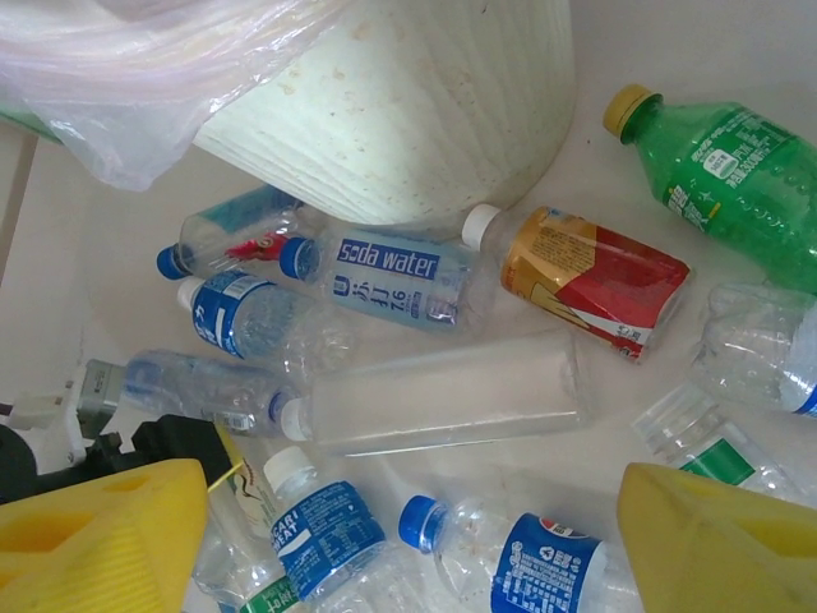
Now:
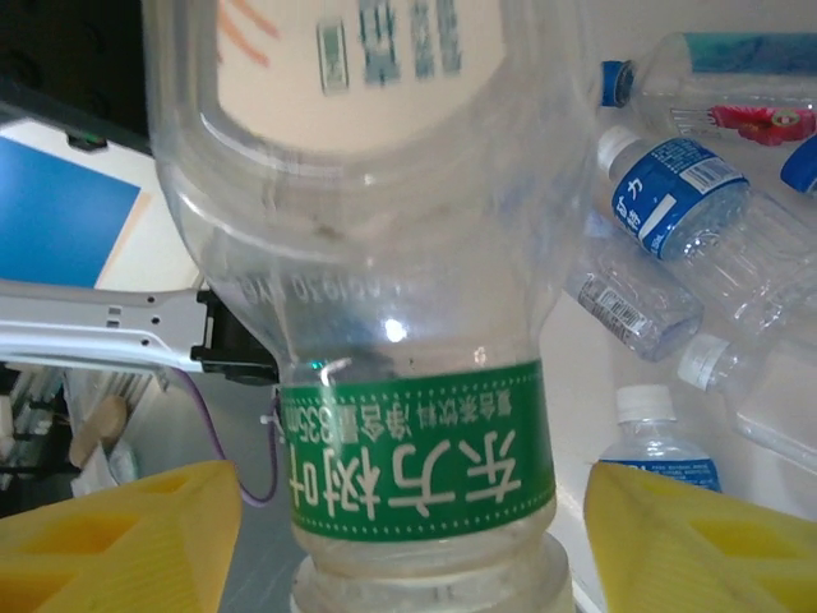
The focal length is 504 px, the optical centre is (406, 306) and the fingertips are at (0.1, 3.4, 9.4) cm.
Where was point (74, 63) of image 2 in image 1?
out of view
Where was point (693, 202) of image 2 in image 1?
[235, 307]
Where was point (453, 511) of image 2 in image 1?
out of view
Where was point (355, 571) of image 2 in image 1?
out of view
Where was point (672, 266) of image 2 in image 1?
[253, 361]
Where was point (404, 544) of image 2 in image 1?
out of view
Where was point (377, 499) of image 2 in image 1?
out of view
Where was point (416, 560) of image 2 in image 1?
out of view
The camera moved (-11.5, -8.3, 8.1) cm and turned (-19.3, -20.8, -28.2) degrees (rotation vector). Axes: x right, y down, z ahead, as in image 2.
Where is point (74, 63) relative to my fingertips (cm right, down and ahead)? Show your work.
Match in image 1: out of view, so can't triangulate
Depth ≈ 10.4 cm
Right of the camera = (x - centre x) × depth / focal length = (74 - 406) × 10.4 / 504 = -6.9 cm
Down from the camera = (y - centre y) × depth / focal length = (63 - 306) × 10.4 / 504 = -5.0 cm
Offset = (right, down, depth) - fingertips = (-6.9, -5.0, 10.4) - (0.1, 3.4, 9.4) = (-7.0, -8.4, 1.0) cm
Would the fingertips close on that exact spot? no
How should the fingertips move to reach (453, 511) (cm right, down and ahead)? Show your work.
Match in image 1: out of view, so can't triangulate
Depth ≈ 7.7 cm
Right of the camera = (x - centre x) × depth / focal length = (453 - 406) × 7.7 / 504 = 0.7 cm
Down from the camera = (y - centre y) × depth / focal length = (511 - 306) × 7.7 / 504 = 3.1 cm
Offset = (right, down, depth) - fingertips = (0.7, 3.1, 7.7) - (0.1, 3.4, 9.4) = (0.6, -0.3, -1.7) cm
Would the fingertips close on that exact spot? yes
